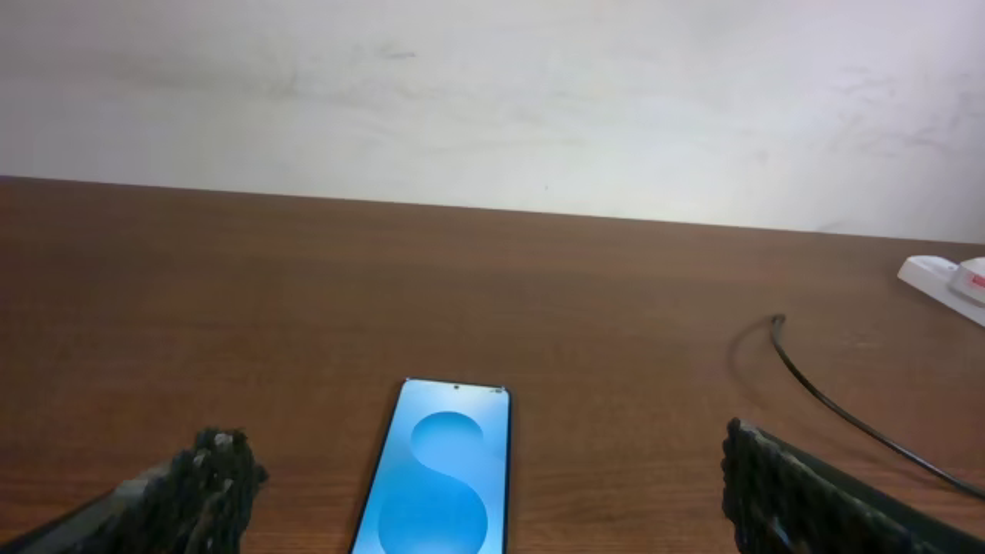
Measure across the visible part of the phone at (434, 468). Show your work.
True size ≈ 7.6 cm
Edges: (377, 465), (509, 472)
Apparent size = √((509 − 377)² + (472 − 465)²) = 132 px
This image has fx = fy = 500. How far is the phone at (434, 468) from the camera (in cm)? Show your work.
Distance from the camera = focal length × true size ÷ apparent size = 500 × 7.6 ÷ 132 = 28.8 cm
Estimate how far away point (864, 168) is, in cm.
63.3
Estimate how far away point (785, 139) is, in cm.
60.9
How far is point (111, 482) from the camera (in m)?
0.261
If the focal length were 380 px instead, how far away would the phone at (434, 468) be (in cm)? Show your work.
Distance from the camera = focal length × true size ÷ apparent size = 380 × 7.6 ÷ 132 = 21.9 cm
